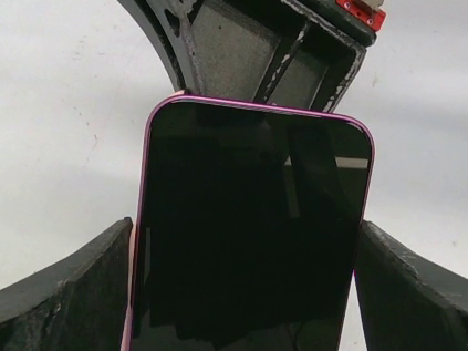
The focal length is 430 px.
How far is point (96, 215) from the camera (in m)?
0.36
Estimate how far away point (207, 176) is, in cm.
12.9
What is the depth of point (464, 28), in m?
0.35
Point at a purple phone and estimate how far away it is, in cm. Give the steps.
Position in the image: (253, 193)
Opposite edges: (133, 266), (347, 291)
Apparent size = √((347 - 133)² + (291 - 266)²) = 215 px
Real size ≈ 7.0 cm
Distance from the camera = focal length × real size / apparent size = 430 × 7.0 / 215 = 14.0 cm
